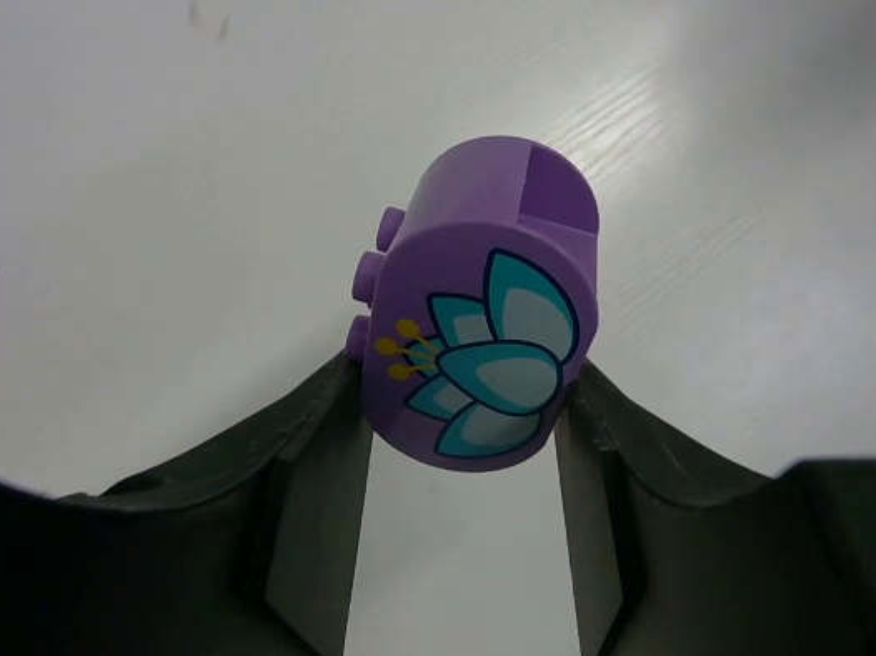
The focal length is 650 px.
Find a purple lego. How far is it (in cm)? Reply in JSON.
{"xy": [480, 292], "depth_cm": 10.8}
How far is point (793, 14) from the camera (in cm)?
36.1
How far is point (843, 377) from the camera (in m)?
0.36
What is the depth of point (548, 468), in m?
0.34
